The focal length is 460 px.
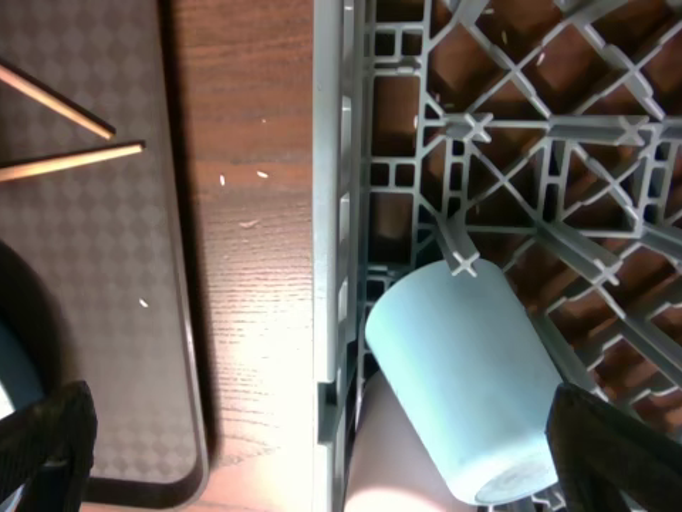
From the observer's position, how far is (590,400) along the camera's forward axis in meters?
0.087

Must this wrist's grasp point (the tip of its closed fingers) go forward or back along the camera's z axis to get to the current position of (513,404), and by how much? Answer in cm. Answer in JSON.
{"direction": "forward", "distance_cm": 7.5}

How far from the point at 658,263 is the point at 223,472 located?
31.8cm

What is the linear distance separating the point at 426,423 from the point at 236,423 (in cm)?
18.5

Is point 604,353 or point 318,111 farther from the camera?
point 604,353

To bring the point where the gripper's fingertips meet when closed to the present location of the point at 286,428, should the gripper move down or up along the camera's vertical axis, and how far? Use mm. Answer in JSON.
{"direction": "down", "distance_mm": 87}

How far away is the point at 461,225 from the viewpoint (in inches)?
9.51

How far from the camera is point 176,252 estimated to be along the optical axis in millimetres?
294

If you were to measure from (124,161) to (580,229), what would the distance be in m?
0.269

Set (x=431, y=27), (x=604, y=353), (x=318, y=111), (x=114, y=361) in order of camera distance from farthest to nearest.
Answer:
(x=114, y=361) → (x=604, y=353) → (x=431, y=27) → (x=318, y=111)

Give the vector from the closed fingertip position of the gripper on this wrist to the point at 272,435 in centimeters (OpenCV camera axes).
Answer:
(-4.6, 9.4, 23.2)

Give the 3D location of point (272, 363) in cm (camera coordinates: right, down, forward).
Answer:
(-4.7, 7.2, 31.1)

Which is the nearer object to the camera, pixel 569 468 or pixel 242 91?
pixel 569 468

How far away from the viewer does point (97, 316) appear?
31.6 centimetres

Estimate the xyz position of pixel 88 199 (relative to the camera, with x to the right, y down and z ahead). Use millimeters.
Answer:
(-163, -36, 293)

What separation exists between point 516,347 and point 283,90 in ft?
0.604

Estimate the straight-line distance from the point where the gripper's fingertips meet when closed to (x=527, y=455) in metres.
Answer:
0.103

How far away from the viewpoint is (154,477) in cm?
34.8

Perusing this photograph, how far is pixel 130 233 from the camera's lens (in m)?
0.296

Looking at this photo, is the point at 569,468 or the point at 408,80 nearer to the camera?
the point at 569,468

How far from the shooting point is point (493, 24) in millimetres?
237

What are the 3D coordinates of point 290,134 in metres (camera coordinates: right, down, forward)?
(-0.030, -0.071, 0.269)

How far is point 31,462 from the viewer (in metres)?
0.074

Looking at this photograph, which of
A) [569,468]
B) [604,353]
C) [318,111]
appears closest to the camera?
[569,468]

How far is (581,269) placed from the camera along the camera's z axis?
19.0 centimetres

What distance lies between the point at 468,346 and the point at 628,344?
14.6cm

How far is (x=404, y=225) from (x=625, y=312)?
0.134 m
